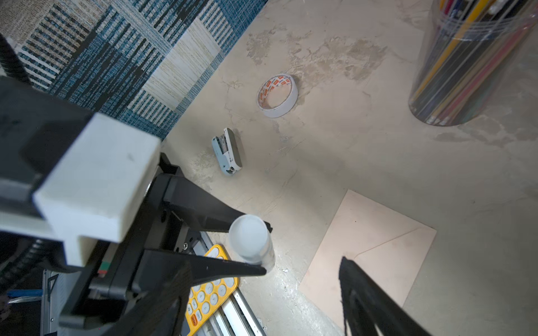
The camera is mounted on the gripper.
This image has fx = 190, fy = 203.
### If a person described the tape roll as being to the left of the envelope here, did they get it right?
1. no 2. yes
2

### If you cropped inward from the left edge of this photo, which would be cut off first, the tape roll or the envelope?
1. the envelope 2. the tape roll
2

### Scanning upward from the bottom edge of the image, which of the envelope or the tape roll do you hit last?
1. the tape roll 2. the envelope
1

